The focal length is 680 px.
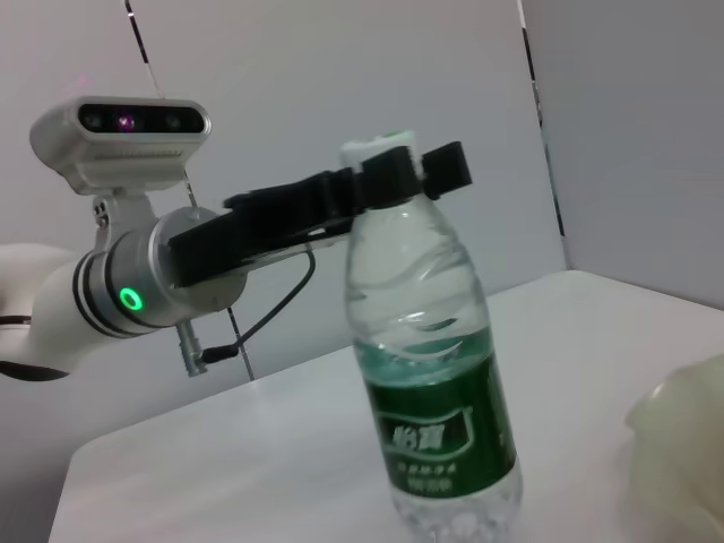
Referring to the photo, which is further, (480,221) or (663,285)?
(480,221)

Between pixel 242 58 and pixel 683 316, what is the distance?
1.640 feet

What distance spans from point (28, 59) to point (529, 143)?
0.536 meters

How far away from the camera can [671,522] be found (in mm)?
383

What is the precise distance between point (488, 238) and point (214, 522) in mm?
464

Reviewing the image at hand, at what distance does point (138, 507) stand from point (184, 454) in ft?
0.254

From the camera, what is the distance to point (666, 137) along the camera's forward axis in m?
0.623

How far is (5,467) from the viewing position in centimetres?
72.9

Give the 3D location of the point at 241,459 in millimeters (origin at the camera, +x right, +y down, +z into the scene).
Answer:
(-109, 159, 587)

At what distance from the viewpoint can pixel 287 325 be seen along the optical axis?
0.788 metres

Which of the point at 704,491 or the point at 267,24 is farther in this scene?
the point at 267,24

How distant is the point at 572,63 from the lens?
713mm

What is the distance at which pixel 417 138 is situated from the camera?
773 mm

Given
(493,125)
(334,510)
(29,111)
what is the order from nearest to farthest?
(334,510) < (29,111) < (493,125)

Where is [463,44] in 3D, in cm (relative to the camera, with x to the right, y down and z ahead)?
(10.3, -25.3, 76.1)

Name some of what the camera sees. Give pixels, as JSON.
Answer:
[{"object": "bottle", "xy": [434, 419]}]

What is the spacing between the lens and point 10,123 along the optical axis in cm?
67.2

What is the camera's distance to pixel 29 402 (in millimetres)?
724
